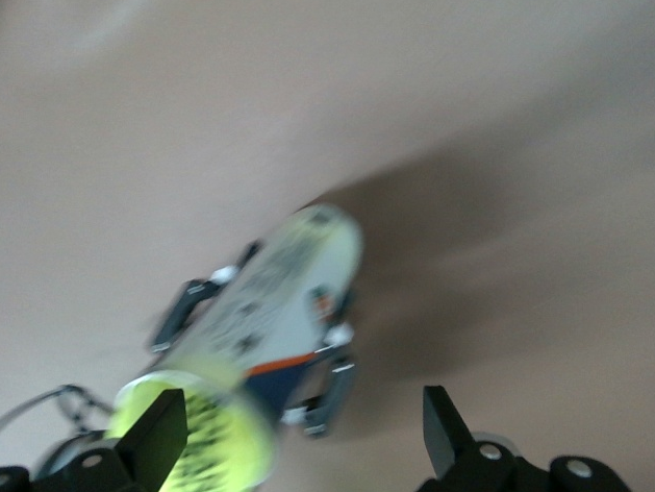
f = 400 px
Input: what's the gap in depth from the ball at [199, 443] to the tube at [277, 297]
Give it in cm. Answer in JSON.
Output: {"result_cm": 4.5}
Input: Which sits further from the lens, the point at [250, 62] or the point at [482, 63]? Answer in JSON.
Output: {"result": "point at [250, 62]"}
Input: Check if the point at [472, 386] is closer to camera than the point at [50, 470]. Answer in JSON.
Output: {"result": false}
